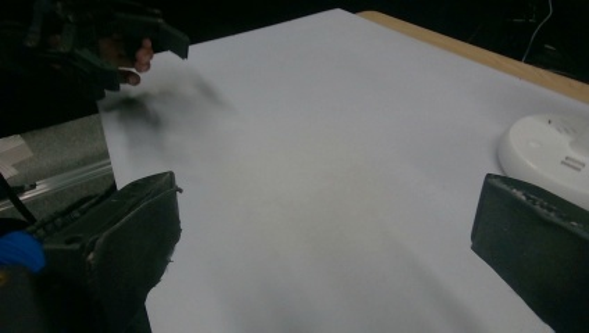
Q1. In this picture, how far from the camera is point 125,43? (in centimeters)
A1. 34.3 cm

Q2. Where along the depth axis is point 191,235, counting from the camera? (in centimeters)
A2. 24.8 cm

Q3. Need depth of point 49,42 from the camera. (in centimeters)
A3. 27.5 cm

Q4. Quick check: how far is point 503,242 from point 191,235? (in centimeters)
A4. 22.3 cm

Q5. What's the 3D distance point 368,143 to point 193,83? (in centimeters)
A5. 26.8 cm

